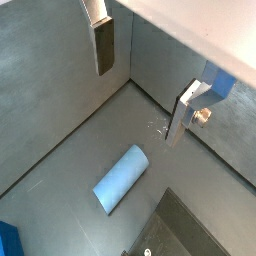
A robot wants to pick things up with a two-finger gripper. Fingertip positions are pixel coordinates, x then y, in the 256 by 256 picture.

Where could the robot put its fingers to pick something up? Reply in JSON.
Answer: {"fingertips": [[111, 164], [133, 196]]}

